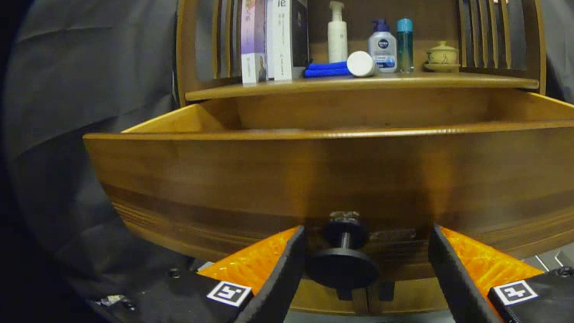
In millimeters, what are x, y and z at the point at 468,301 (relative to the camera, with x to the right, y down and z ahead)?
(59, 65, 63)

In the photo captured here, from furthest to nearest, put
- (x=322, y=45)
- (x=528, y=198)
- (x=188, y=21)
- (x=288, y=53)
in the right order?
(x=322, y=45) > (x=288, y=53) > (x=188, y=21) > (x=528, y=198)

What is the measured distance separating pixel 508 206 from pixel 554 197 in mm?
42

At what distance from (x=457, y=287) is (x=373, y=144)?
89 mm

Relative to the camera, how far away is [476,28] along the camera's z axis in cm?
35.9

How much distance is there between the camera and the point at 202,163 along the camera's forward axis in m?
0.159

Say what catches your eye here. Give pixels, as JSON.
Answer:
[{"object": "drawer knob", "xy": [344, 257]}]

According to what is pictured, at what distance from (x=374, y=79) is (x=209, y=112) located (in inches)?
10.22

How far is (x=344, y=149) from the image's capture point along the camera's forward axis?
125 millimetres

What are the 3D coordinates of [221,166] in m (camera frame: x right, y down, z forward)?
(-0.041, 0.005, 0.155)

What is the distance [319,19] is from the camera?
1.847 feet

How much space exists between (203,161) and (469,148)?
0.513ft

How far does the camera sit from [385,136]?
0.115 metres

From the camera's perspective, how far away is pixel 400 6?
48.2cm

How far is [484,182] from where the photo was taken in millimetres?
110

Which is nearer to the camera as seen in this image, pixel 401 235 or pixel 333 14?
pixel 401 235

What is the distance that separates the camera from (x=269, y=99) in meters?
0.430

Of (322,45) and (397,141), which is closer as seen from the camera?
(397,141)
